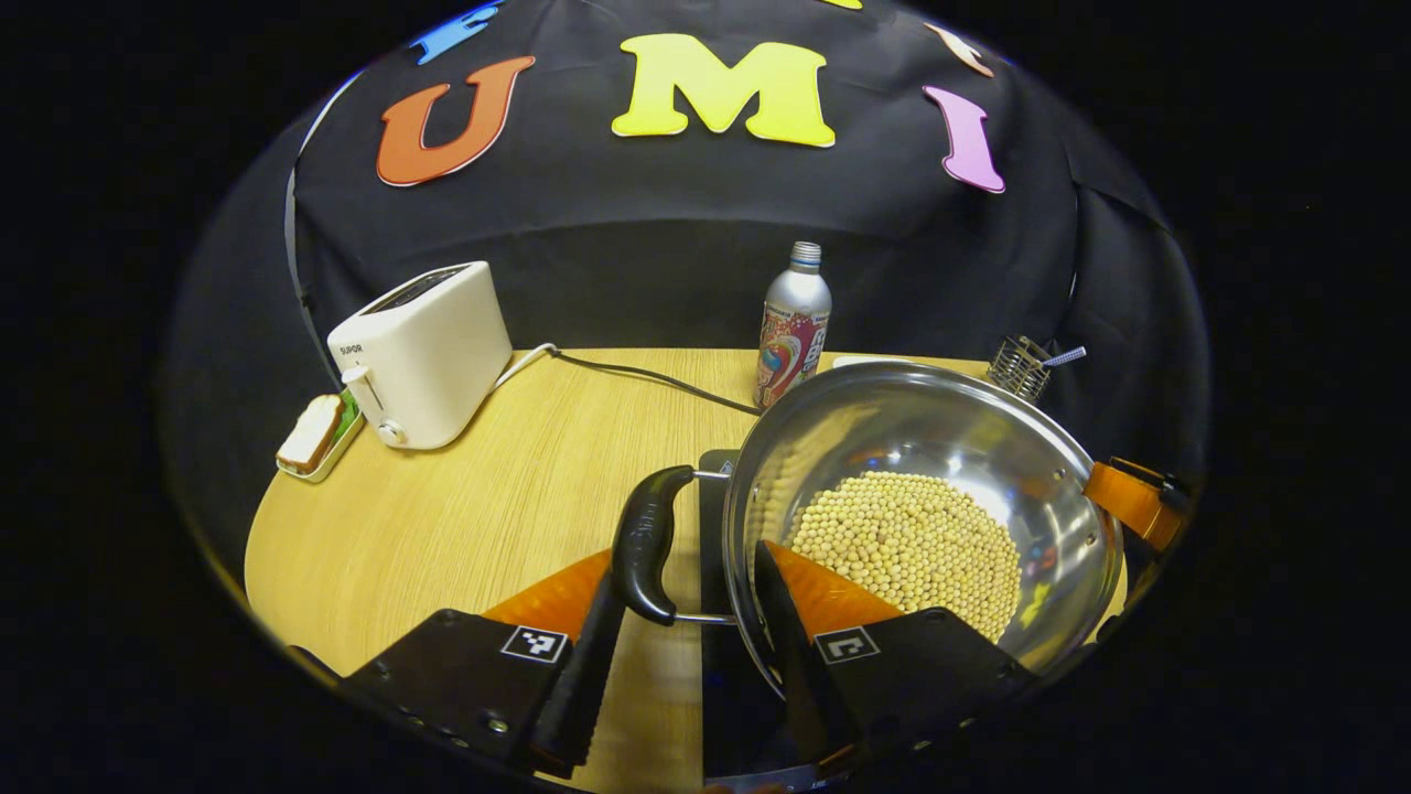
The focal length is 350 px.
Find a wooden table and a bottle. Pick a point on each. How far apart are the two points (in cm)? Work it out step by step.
Wooden table: pixel (463, 519), depth ≈ 22.0 cm
Bottle: pixel (794, 326), depth ≈ 28.2 cm
Offset across the image ≈ 32.1 cm
Depth offset = 28.2 - 22.0 = 6.2 cm
Total distance = √(offset across the image² + depth offset²) = √(32.1² + 6.2²) = 32.7 cm
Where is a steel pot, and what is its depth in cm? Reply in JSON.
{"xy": [969, 441], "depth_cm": 21.5}
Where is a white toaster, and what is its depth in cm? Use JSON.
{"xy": [423, 354], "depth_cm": 23.7}
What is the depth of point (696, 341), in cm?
59.1
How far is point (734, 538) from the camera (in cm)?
12.7
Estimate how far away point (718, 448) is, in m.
0.31
